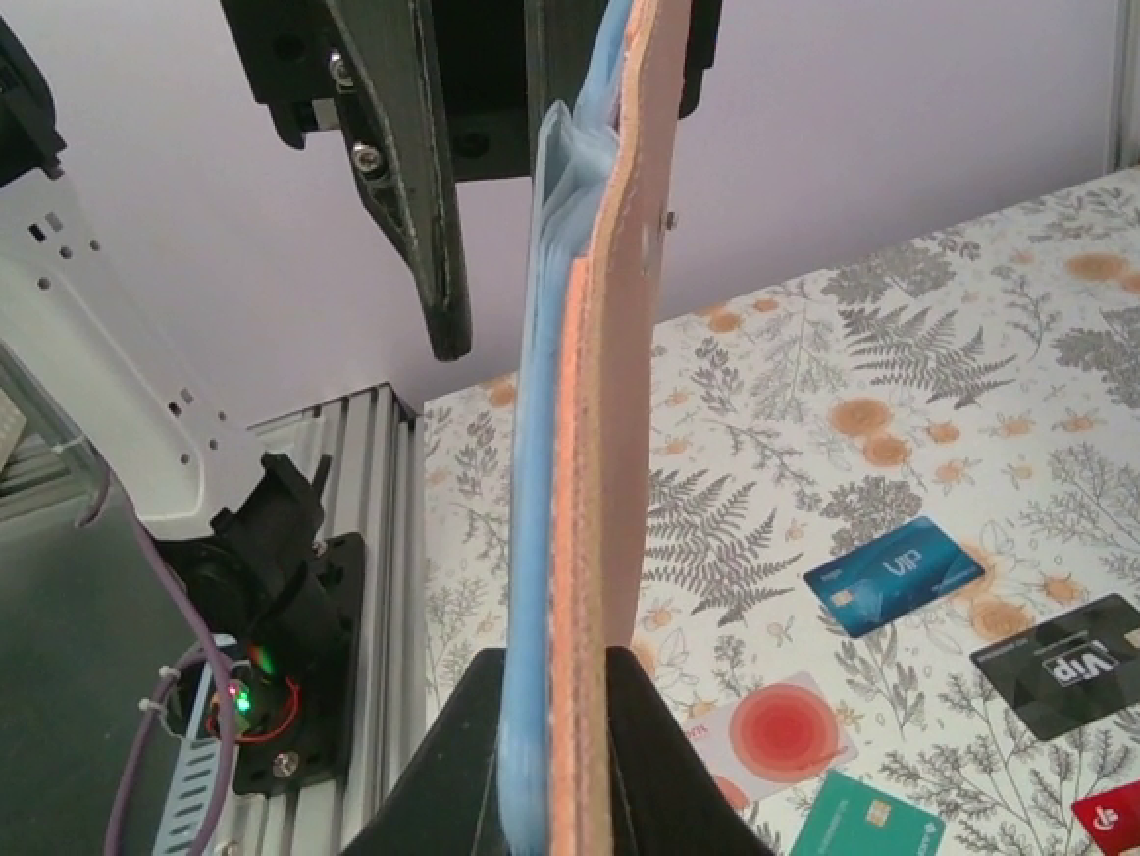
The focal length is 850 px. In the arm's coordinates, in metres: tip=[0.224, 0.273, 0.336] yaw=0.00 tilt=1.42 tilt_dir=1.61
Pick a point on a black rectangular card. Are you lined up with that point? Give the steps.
Black rectangular card: pixel (1091, 660)
Where the gripper would land if it went straight down: below the picture
Offset right in the picture ≈ 0.177 m
Offset up in the picture ≈ 0.210 m
Picture right, in the arm's axes = (cos(yaw), sin(yaw)) = (cos(0.00), sin(0.00)) = (1.000, 0.000)
Picture up, in the arm's axes = (-sin(yaw), cos(yaw)) = (0.000, 1.000)
Move = offset right × picture right + offset up × picture up = 0.177 × (1.000, 0.000) + 0.210 × (0.000, 1.000) = (0.177, 0.210) m
New position = tip + move = (0.224, 0.273) + (0.177, 0.210) = (0.401, 0.483) m
Distance to move = √(0.177² + 0.210²) = 0.275 m
Lined up (within 0.02 m)? 0.275 ≥ 0.02, so no
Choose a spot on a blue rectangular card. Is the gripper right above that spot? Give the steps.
Blue rectangular card: pixel (911, 566)
Where the gripper would land if it went straight down: below the picture
Offset right in the picture ≈ 0.116 m
Offset up in the picture ≈ 0.287 m
Picture right, in the arm's axes = (cos(yaw), sin(yaw)) = (cos(0.00), sin(0.00)) = (1.000, 0.000)
Picture up, in the arm's axes = (-sin(yaw), cos(yaw)) = (0.000, 1.000)
Move = offset right × picture right + offset up × picture up = 0.116 × (1.000, 0.000) + 0.287 × (0.000, 1.000) = (0.116, 0.287) m
New position = tip + move = (0.224, 0.273) + (0.116, 0.287) = (0.340, 0.560) m
Distance to move = √(0.116² + 0.287²) = 0.310 m
Lined up (within 0.02 m)? 0.310 ≥ 0.02, so no
